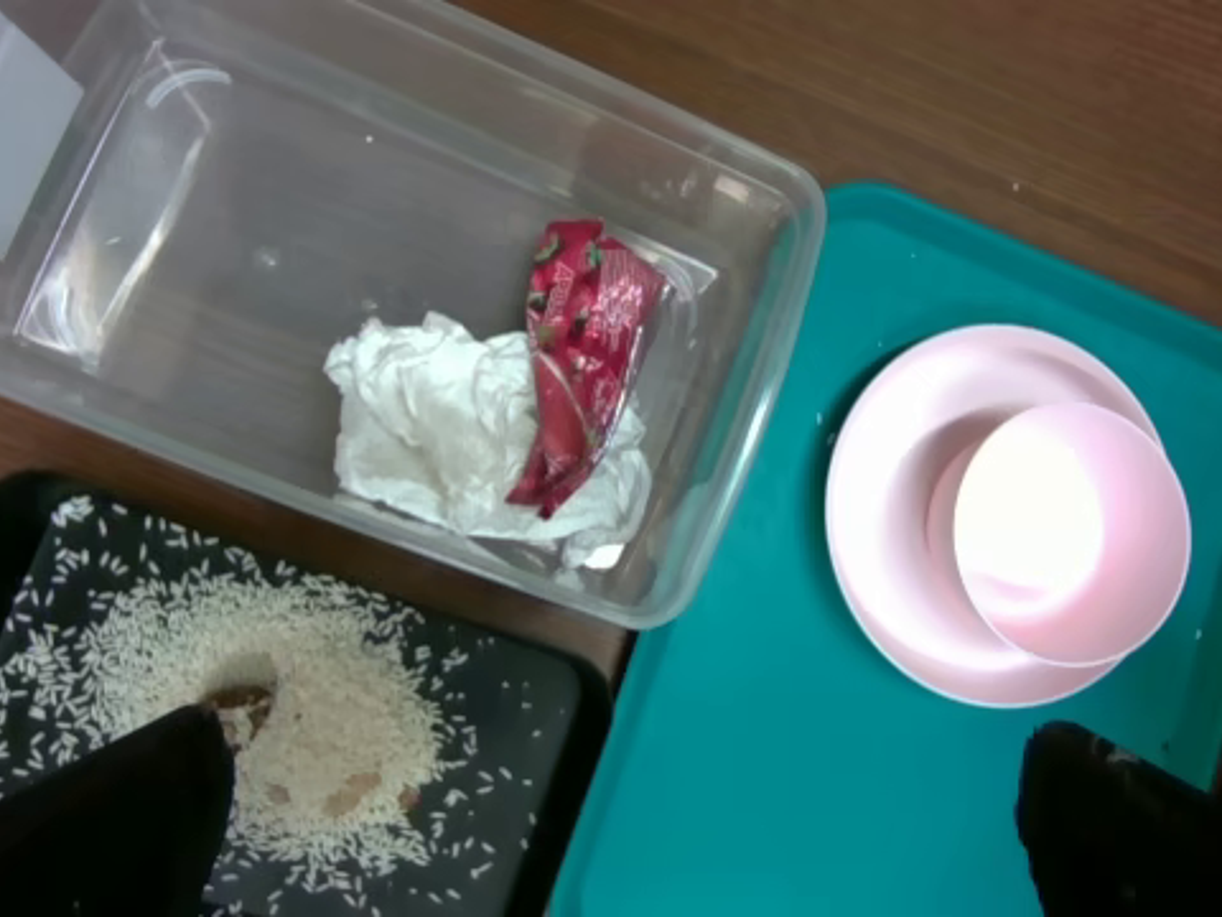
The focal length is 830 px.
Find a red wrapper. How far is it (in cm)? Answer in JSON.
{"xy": [594, 284], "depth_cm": 35.9}
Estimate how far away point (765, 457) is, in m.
0.409
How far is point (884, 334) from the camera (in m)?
0.423
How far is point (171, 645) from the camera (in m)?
0.361
